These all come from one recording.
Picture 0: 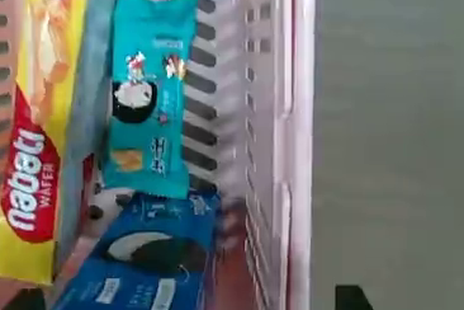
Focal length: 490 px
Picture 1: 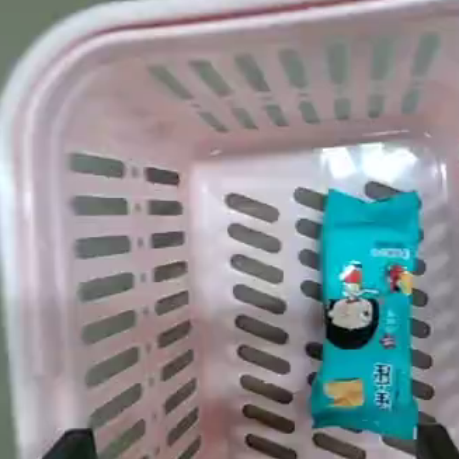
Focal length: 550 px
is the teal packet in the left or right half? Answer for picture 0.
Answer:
left
